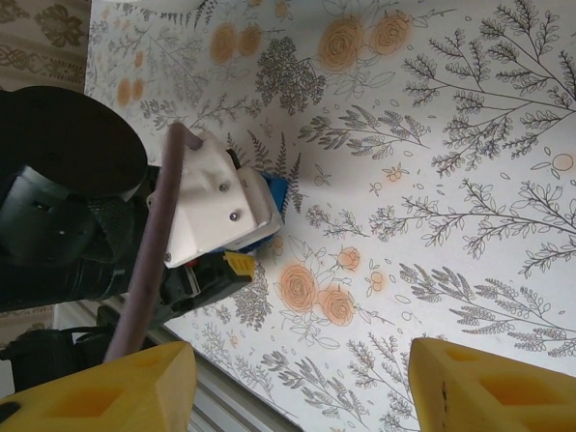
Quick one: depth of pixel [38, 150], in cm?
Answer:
Close to 13.9 cm.
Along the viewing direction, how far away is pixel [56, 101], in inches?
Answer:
Pixel [56, 101] sits about 6.2 in away.
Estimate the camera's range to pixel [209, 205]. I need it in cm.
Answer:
22.4 cm or so.
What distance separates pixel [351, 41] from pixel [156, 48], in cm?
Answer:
My estimate is 29.1 cm.
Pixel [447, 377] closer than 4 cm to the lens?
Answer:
No.
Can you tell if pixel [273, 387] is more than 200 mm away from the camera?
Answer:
Yes.
